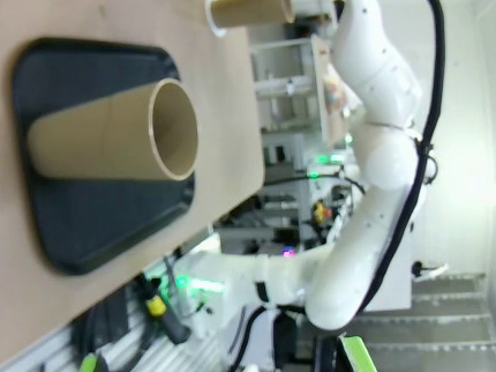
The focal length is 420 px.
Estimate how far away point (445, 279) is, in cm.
457.7
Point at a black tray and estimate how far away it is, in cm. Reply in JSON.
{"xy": [90, 221], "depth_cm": 48.7}
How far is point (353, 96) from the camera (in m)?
2.02
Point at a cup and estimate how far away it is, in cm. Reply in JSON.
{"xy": [134, 134], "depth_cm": 32.4}
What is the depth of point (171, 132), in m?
0.40
